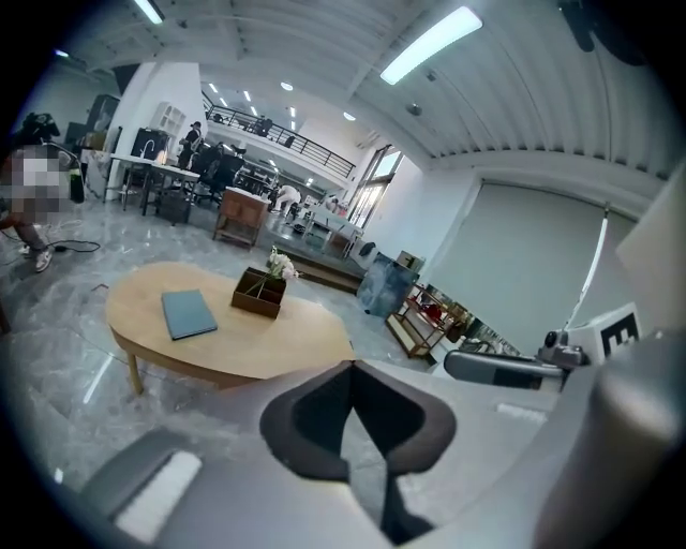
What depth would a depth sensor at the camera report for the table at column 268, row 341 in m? 0.51
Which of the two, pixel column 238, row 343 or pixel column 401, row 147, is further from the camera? pixel column 401, row 147
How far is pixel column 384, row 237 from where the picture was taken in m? 3.13
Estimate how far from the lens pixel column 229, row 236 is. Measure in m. 1.98
